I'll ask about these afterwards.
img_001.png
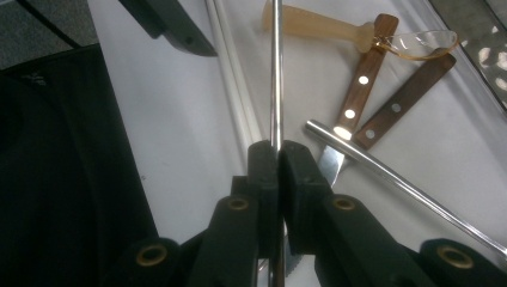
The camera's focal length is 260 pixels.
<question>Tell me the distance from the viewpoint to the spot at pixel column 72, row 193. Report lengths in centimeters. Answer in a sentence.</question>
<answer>From the lens, the spot at pixel column 72, row 193 is about 21 centimeters away.</answer>
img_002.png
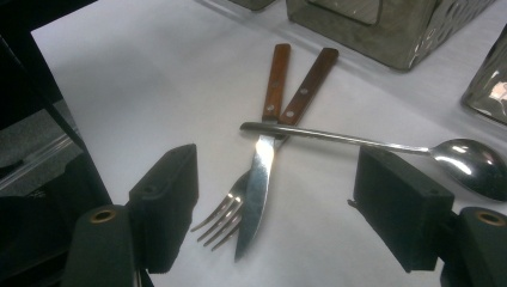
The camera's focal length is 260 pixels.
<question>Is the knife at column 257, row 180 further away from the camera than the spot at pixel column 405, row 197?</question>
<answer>Yes</answer>
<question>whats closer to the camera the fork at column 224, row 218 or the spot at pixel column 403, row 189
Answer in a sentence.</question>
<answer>Of the fork at column 224, row 218 and the spot at pixel column 403, row 189, the lower depth value goes to the spot at pixel column 403, row 189.</answer>
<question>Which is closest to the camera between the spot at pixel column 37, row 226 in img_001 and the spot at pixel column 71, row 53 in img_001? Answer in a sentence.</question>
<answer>Of the spot at pixel column 37, row 226 in img_001 and the spot at pixel column 71, row 53 in img_001, the shallower in depth is the spot at pixel column 37, row 226 in img_001.</answer>
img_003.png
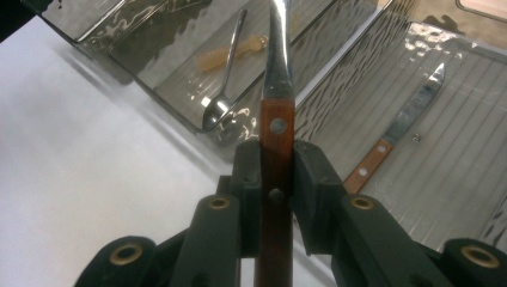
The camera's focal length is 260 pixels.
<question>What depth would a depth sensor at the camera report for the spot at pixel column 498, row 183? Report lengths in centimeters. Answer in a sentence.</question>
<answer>The camera is separated from the spot at pixel column 498, row 183 by 21 centimeters.</answer>
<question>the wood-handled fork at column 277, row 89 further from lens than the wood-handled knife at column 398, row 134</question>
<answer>No</answer>
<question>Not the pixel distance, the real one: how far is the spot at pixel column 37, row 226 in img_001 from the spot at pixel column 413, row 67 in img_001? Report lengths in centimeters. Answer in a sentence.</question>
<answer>A straight line from the spot at pixel column 37, row 226 in img_001 to the spot at pixel column 413, row 67 in img_001 would be 29 centimeters long.</answer>
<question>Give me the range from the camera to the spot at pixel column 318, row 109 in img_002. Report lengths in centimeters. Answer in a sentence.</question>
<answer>The spot at pixel column 318, row 109 in img_002 lies at roughly 22 centimeters from the camera.</answer>
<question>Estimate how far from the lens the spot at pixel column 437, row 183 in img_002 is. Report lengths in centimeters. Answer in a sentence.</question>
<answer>From where the picture was taken, the spot at pixel column 437, row 183 in img_002 is about 7 centimeters away.</answer>
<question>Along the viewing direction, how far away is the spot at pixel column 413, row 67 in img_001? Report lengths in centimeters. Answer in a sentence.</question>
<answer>The z-distance from the camera to the spot at pixel column 413, row 67 in img_001 is 19 centimeters.</answer>
